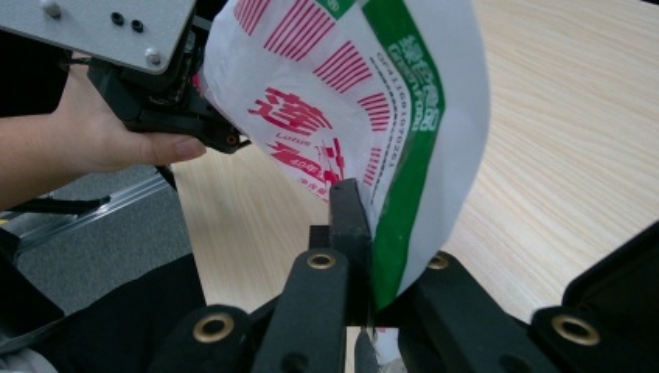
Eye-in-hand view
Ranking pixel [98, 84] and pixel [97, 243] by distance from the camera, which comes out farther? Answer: Pixel [97, 243].
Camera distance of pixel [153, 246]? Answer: 1102 mm.
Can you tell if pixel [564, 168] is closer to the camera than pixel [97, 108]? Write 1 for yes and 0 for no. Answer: 0
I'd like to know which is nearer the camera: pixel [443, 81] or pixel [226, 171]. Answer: Pixel [443, 81].
